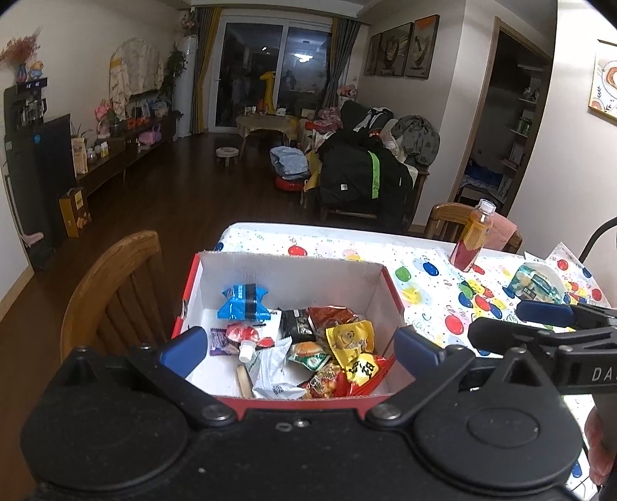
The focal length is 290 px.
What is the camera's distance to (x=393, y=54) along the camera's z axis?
2.614 metres

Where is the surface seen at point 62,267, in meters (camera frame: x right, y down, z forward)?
(-1.573, 0.029, 1.393)

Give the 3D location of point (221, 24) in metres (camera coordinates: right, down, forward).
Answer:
(-1.318, -3.878, 3.346)

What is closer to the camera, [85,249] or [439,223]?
[439,223]

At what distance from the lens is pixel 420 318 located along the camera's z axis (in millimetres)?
493

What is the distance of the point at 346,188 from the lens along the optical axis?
6.434 feet

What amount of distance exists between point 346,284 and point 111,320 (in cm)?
45.4

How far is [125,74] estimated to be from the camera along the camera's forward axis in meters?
2.188

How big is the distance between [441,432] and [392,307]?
1.123 ft

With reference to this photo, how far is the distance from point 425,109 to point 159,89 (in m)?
3.465

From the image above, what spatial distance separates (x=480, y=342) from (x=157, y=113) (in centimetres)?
434.2

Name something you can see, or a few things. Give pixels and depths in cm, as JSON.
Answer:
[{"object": "red-and-white box", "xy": [287, 276], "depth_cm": 41.9}]

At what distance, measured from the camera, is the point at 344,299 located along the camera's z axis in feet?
1.497

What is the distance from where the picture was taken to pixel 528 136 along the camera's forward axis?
2012 mm

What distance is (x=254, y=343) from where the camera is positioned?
355mm

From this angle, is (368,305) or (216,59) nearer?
(368,305)

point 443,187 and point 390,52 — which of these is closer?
point 443,187

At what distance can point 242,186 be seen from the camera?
2626 mm
